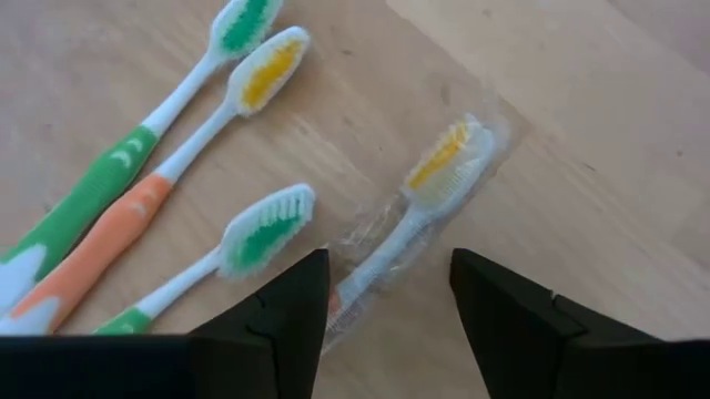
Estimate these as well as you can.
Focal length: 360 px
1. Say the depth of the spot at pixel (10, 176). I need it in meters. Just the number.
0.093
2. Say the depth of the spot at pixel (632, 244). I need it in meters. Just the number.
0.096
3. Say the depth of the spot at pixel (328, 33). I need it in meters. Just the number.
0.098
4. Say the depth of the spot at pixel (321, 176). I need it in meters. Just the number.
0.096
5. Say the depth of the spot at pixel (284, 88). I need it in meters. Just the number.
0.097
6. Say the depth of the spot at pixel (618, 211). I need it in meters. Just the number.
0.096
